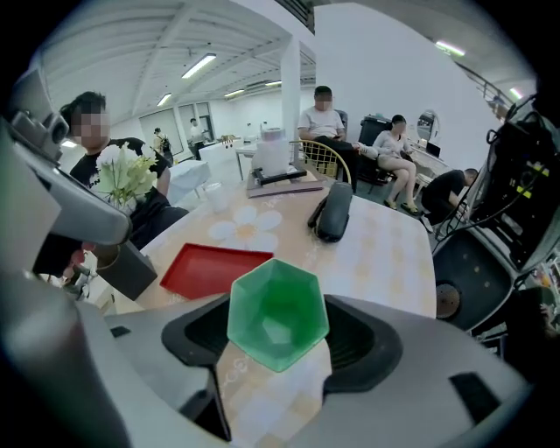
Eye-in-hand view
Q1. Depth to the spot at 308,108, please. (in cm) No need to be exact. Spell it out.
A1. One hundred twenty-two centimetres

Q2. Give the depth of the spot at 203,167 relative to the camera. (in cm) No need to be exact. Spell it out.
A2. One hundred fifty-three centimetres

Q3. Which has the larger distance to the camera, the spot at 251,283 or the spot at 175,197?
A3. The spot at 175,197

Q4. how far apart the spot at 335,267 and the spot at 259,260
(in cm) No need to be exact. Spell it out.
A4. Thirteen centimetres

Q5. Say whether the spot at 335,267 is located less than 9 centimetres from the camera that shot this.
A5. No

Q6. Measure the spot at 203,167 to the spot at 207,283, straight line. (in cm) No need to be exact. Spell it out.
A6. One hundred eighty-three centimetres

